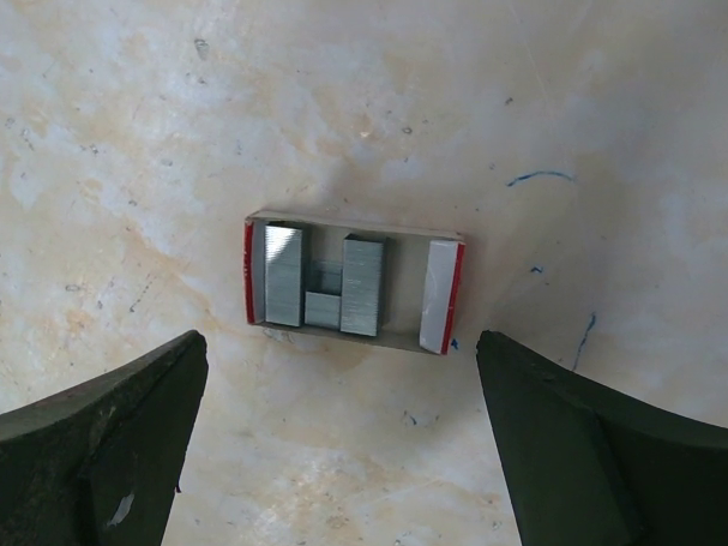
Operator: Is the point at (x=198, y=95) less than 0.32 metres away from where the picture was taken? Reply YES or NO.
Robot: YES
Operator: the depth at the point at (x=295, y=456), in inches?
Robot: around 7.3 inches
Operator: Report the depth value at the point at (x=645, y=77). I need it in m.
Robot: around 0.121 metres
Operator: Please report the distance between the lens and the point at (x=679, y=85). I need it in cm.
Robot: around 12.0 centimetres
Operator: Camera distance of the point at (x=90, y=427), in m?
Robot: around 0.080 metres
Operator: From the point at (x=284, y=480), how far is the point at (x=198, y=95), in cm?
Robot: around 15.0 centimetres
